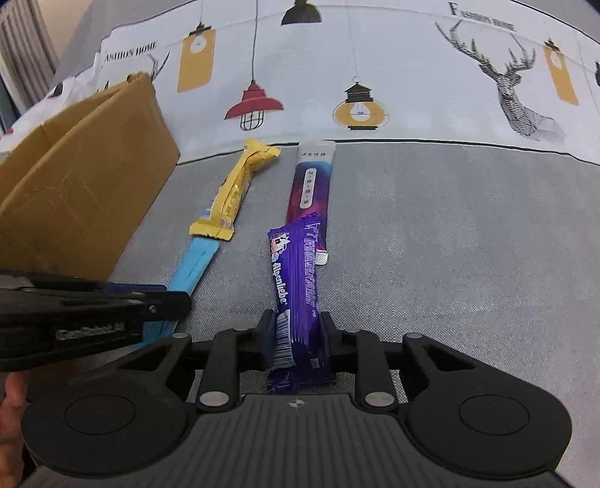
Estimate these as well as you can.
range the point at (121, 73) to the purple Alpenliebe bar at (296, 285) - 51.5 centimeters
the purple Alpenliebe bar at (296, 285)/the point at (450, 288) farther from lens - the point at (450, 288)
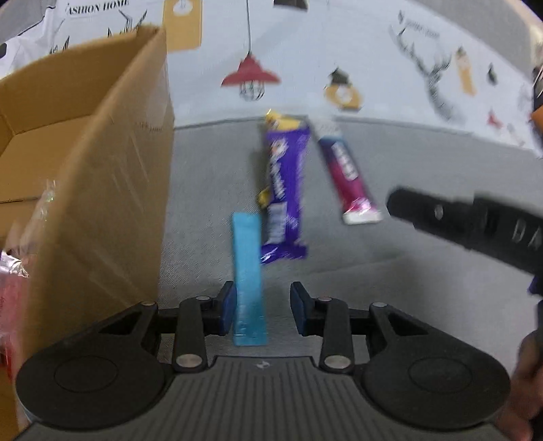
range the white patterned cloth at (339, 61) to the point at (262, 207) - 28.8 centimeters
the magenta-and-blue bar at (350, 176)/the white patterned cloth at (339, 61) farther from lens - the white patterned cloth
